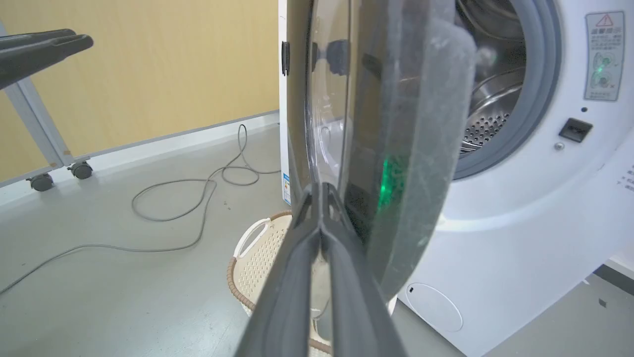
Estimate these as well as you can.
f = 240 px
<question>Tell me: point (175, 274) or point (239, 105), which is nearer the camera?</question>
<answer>Point (175, 274).</answer>
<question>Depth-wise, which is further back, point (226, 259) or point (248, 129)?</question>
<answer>Point (248, 129).</answer>
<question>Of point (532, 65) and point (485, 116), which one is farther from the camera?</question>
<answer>Point (485, 116).</answer>
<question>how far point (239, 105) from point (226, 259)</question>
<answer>Roughly 29.9 in.</answer>
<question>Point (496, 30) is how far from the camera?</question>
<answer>Roughly 21.1 in.</answer>
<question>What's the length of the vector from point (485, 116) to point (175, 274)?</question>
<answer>Roughly 34.1 in.</answer>
